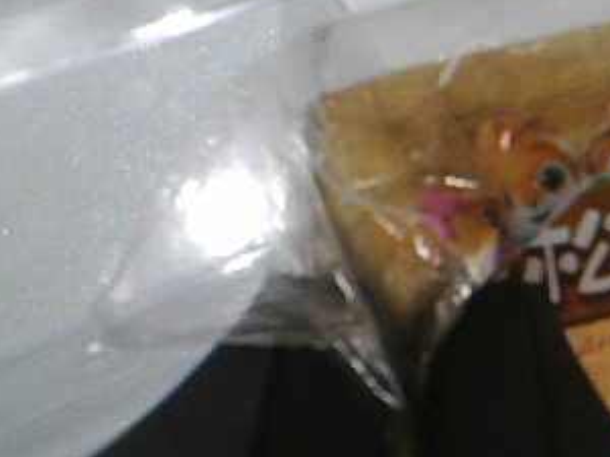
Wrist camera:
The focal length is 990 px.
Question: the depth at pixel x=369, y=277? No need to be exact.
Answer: 4 in.

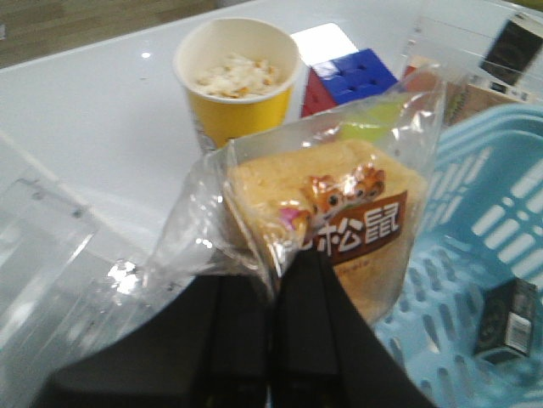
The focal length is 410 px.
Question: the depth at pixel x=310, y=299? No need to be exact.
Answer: 4 in.

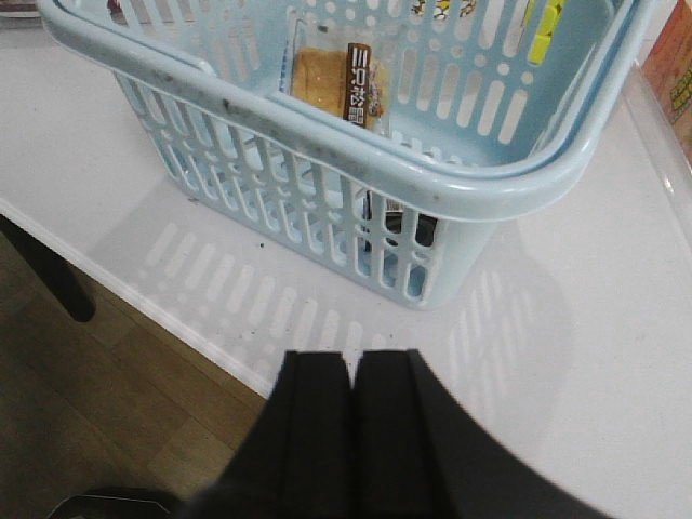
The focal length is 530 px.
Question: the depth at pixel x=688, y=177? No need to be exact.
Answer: 18 in.

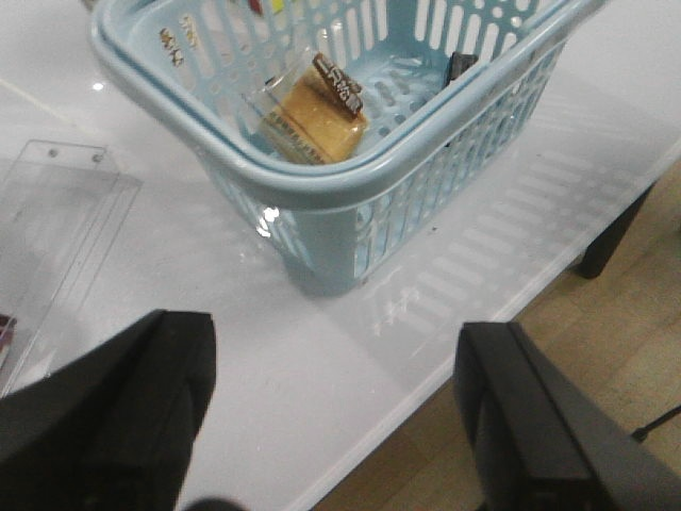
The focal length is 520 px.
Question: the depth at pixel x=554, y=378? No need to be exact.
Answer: 4 in.

